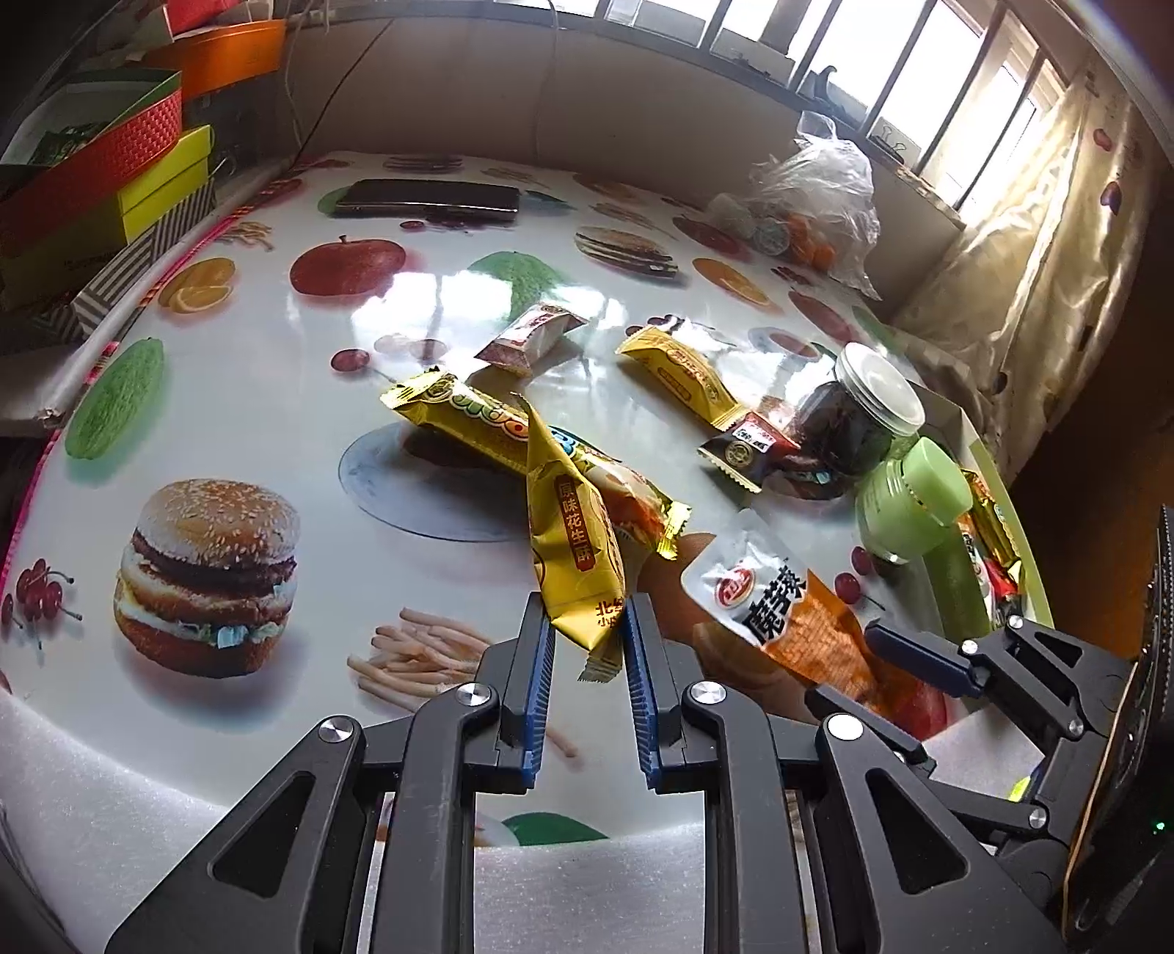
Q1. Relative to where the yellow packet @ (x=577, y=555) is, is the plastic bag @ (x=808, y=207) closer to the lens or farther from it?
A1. farther

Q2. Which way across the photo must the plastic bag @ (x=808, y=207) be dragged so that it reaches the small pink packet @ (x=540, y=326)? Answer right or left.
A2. left

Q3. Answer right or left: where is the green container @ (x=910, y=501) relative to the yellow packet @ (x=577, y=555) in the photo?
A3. right

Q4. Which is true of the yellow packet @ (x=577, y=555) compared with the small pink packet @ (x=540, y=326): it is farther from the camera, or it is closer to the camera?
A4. closer

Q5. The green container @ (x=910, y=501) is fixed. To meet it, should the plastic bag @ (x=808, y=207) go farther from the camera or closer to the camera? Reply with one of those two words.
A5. closer

